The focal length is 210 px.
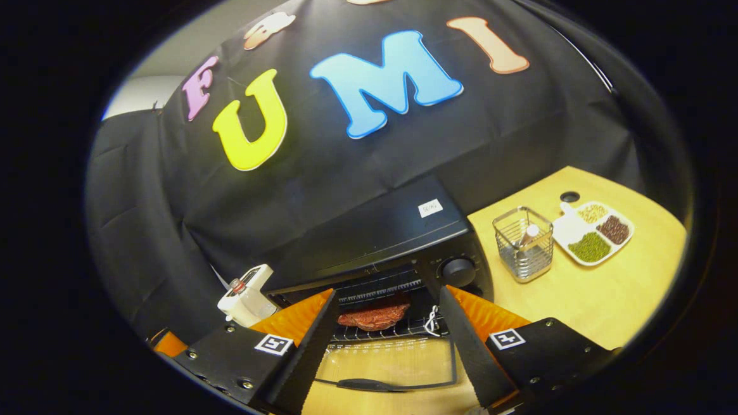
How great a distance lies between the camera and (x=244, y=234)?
2.212 feet

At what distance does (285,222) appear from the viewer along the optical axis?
619 millimetres

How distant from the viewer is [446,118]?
42.5 centimetres

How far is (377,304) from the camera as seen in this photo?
287mm

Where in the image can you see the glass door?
(395, 363)

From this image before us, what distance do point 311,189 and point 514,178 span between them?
57.2 centimetres

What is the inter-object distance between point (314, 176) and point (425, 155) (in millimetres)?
303

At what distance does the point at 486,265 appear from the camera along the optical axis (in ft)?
0.633

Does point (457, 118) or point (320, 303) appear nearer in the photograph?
point (320, 303)

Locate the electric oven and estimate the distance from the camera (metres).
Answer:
[383, 241], 0.243 metres

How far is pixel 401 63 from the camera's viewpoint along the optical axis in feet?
1.256

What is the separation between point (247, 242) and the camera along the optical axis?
68.8cm

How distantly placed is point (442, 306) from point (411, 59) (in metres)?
0.569

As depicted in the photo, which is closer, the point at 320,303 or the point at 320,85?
the point at 320,303

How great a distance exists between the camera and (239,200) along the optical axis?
24.28 inches

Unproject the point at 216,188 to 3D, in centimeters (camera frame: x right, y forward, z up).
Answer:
(-58.1, 60.6, 8.0)

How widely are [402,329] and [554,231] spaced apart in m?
0.327

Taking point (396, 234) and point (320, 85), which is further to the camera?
point (320, 85)

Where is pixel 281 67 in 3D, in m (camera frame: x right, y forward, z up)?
(-0.274, 0.422, 0.471)
